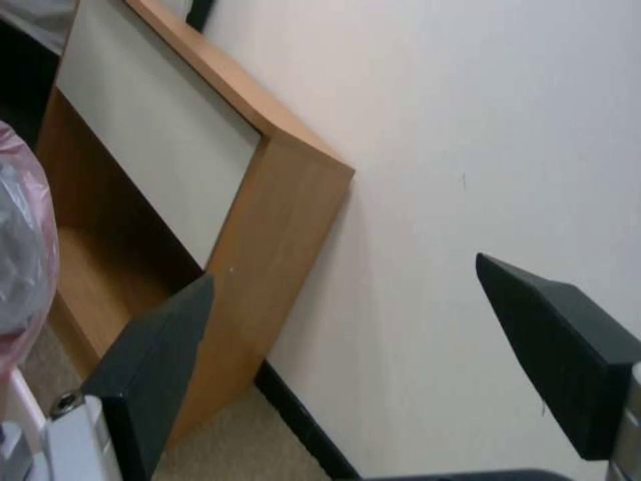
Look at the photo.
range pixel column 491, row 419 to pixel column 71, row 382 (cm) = 72
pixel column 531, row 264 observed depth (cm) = 56
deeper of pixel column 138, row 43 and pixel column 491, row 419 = pixel column 491, row 419
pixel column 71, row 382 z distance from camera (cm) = 51
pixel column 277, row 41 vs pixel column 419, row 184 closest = pixel column 419, row 184
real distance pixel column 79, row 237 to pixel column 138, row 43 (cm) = 37
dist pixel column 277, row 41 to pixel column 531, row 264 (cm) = 62
